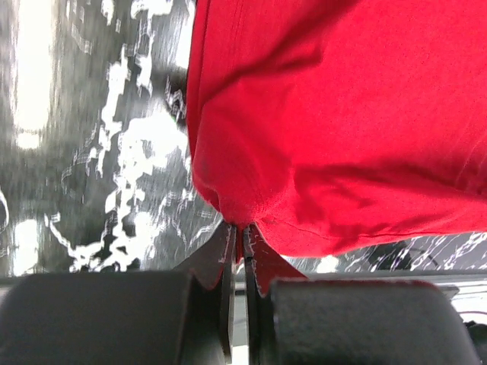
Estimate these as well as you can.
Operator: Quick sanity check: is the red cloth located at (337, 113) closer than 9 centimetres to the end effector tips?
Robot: no
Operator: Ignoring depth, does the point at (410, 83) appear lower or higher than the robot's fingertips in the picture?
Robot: higher
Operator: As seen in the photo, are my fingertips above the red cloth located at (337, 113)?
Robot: no
